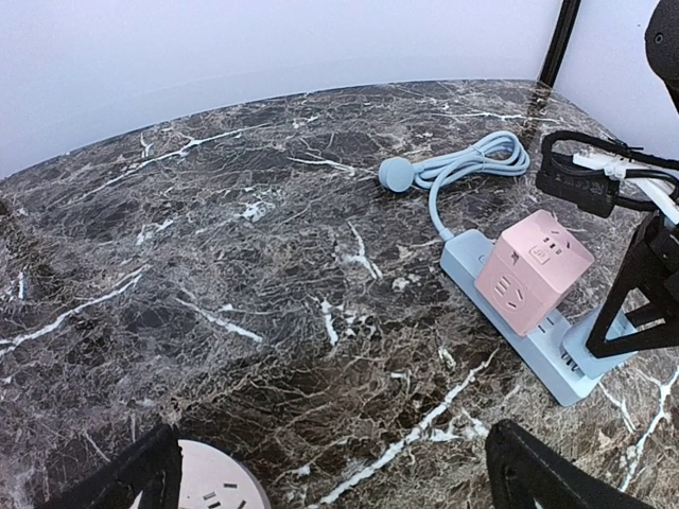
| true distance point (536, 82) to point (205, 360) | 83.6 cm |
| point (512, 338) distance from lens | 25.7 cm |
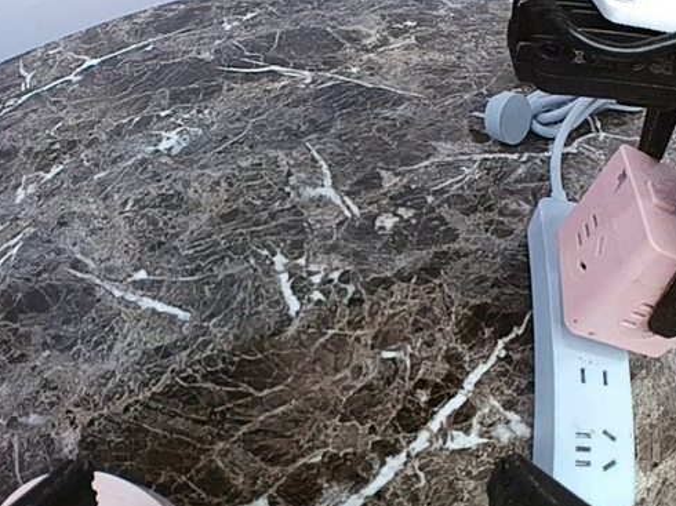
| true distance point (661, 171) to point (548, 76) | 9.6 cm |
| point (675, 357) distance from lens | 23.0 cm |
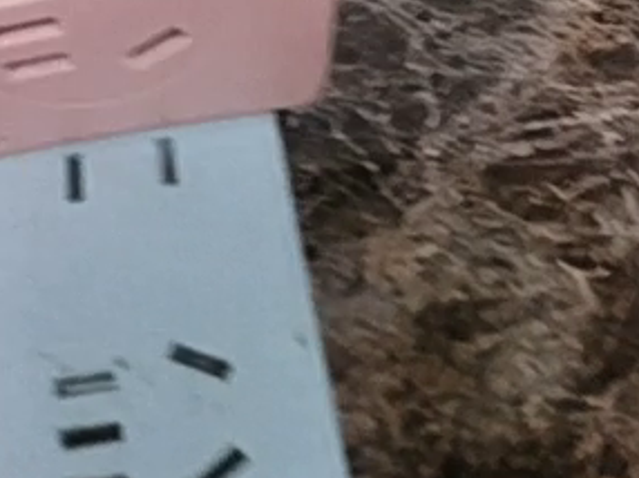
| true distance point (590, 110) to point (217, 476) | 10.1 cm |
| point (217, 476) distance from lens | 8.5 cm |
